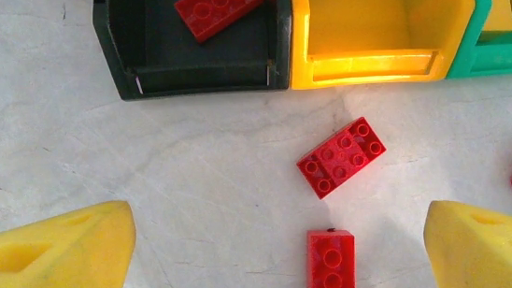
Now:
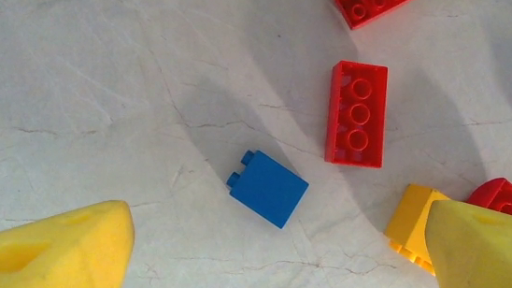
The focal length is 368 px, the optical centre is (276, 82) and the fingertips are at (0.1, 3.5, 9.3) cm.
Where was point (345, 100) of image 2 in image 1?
[318, 272]
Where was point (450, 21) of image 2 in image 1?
[411, 165]
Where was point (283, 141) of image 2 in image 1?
out of view
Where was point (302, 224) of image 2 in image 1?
out of view
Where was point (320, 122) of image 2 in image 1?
[301, 282]
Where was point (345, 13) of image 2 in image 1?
[312, 185]
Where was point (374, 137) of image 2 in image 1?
out of view
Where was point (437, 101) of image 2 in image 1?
[405, 244]
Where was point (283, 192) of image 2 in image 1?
out of view
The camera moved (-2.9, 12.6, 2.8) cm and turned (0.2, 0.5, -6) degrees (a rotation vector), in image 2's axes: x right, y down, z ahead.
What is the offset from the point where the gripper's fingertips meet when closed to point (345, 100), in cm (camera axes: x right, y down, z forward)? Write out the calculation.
Match in image 1: (318, 272)
Lens distortion: small
Corrected for the turn = (318, 272) rotated by (-0.2, -0.5, 6) degrees = (295, 277)
Disparity in y = 277 - 100 = 177 px
Pixels from centre = 277 - 82 = 195 px
Depth = (focal length · move down - pixels from centre · move ahead) / disparity = (368 · 12.6 - 195 · 2.8) / 177 = (4636.8 - 546) / 177 = 4090.8 / 177 = 23.1 cm
Right of the camera = (x - centre x) · depth / focal length = (345 - 276) · 23.1 / 368 = 4.3 cm
Down from the camera = (y - centre y) · depth / focal length = (100 - 82) · 23.1 / 368 = 1.1 cm
Offset = (right, down, depth) - fingertips = (4.3, 1.1, 23.1) - (0.1, 3.5, 9.3) = (4.2, -2.4, 13.8) cm
If I closed now, would that point be between the fingertips? no
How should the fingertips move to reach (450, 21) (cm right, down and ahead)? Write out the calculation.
Match in image 1: (411, 165)
Lens distortion: small
Corrected for the turn = (411, 165) rotated by (-0.2, -0.5, 6) degrees = (398, 180)
Disparity in y = 180 - 21 = 159 px
Pixels from centre = 180 - 82 = 98 px
Depth = (focal length · move down - pixels from centre · move ahead) / disparity = (368 · 12.6 - 98 · 2.8) / 159 = (4636.8 - 274.4) / 159 = 4362.4 / 159 = 27.4 cm
Right of the camera = (x - centre x) · depth / focal length = (450 - 276) · 27.4 / 368 = 13.0 cm
Down from the camera = (y - centre y) · depth / focal length = (21 - 82) · 27.4 / 368 = -4.5 cm
Offset = (right, down, depth) - fingertips = (13.0, -4.5, 27.4) - (0.1, 3.5, 9.3) = (12.9, -8.0, 18.1) cm
If I closed now, would that point be between the fingertips? no
